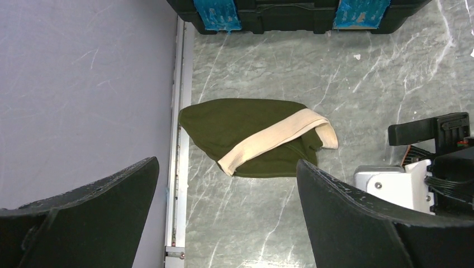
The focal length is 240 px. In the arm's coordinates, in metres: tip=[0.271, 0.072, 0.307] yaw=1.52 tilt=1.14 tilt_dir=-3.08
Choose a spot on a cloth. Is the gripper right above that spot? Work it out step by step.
Cloth: pixel (255, 135)
Going straight down, the gripper lands at: (270, 184)
Offset right in the image ~ -0.022 m
Offset up in the image ~ 0.085 m
Image right, in the arm's axes = (cos(yaw), sin(yaw)) = (cos(1.52), sin(1.52)) = (0.051, 0.999)
Image up, in the arm's axes = (-sin(yaw), cos(yaw)) = (-0.999, 0.051)
Move = offset right * image right + offset up * image up = -0.022 * (0.051, 0.999) + 0.085 * (-0.999, 0.051) = (-0.086, -0.018) m
New position = tip + move = (0.271, 0.072) + (-0.086, -0.018) = (0.185, 0.054) m
Distance to move = sqrt((-0.086)**2 + (-0.018)**2) = 0.088 m
Lined up (within 0.02 m)? 0.088 >= 0.02, so no
